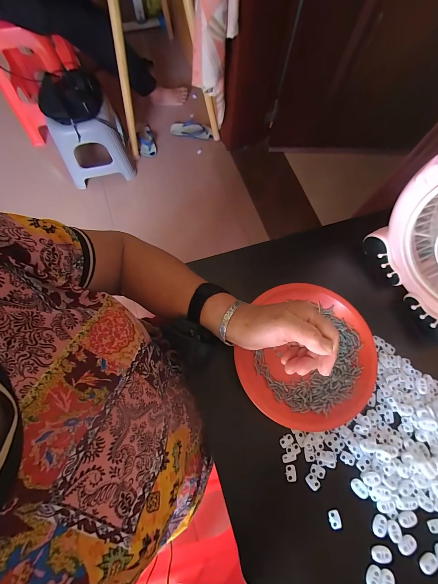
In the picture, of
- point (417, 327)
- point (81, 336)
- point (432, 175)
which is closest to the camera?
point (81, 336)

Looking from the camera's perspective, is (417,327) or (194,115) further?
(194,115)

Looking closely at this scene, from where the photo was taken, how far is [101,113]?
1.05 meters

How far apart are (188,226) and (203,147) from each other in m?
0.47

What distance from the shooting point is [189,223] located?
171.0 centimetres

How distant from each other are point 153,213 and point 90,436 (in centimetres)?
159.3

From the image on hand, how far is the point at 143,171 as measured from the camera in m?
1.48

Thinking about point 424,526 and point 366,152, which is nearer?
point 424,526

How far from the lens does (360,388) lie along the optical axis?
35.8 centimetres

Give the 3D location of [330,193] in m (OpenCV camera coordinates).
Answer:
(0.667, -0.588, 1.564)

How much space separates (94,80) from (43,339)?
1246mm

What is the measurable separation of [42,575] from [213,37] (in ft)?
4.41

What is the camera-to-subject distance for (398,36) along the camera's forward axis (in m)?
1.06

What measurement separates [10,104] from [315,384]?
5.479ft

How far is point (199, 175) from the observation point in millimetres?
1577

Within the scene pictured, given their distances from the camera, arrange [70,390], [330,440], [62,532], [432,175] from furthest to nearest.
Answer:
1. [330,440]
2. [432,175]
3. [70,390]
4. [62,532]

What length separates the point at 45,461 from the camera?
7.12 inches

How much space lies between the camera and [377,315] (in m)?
0.46

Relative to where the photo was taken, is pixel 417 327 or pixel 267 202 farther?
pixel 267 202

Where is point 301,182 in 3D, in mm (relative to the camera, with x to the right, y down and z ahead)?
(492, -657, 1560)

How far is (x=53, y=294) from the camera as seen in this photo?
0.26 metres

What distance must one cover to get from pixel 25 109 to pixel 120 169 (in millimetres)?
469

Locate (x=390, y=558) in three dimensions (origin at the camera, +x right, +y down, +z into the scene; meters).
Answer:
(0.205, 0.318, 0.312)
